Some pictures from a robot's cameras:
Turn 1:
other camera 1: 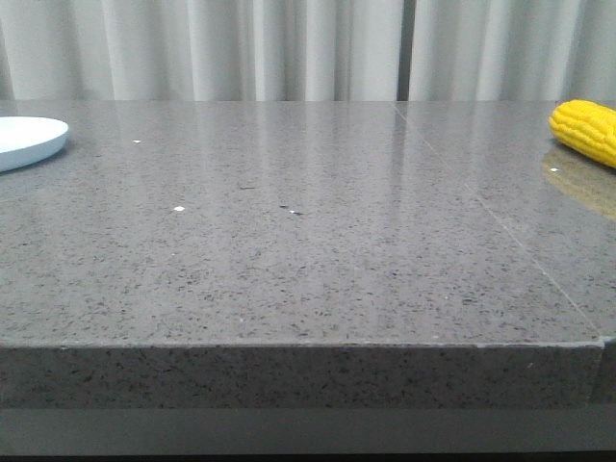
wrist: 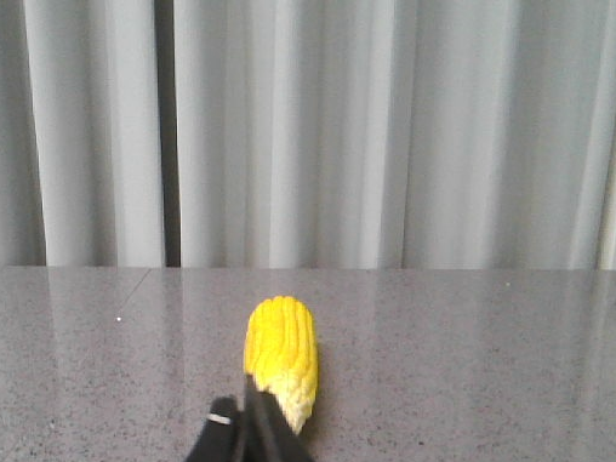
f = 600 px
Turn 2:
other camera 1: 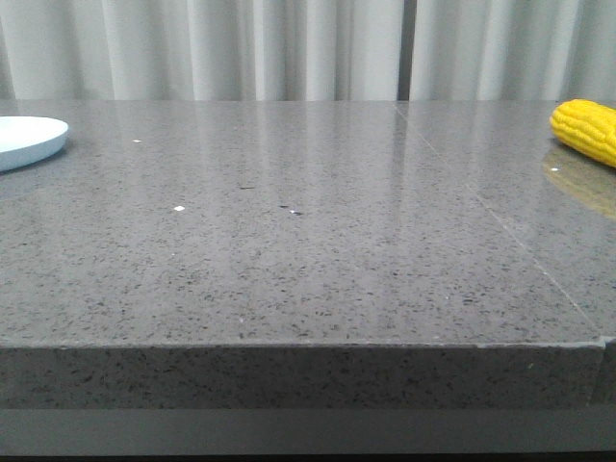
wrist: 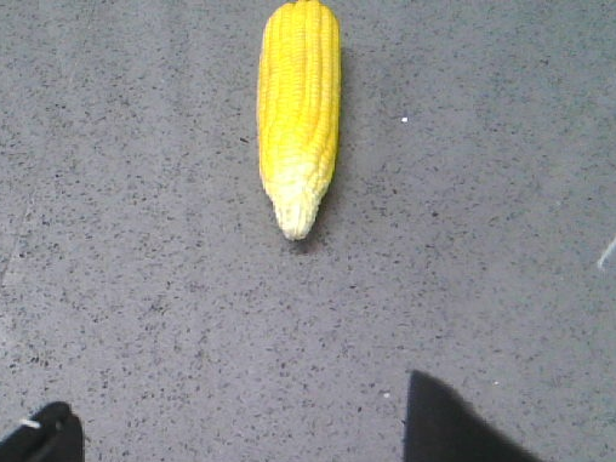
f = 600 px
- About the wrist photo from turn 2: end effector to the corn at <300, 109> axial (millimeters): 246
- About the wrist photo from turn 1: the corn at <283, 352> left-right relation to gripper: right
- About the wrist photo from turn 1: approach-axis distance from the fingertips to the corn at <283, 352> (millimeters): 232
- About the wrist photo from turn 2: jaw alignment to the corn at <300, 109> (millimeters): right by 31, then up by 41
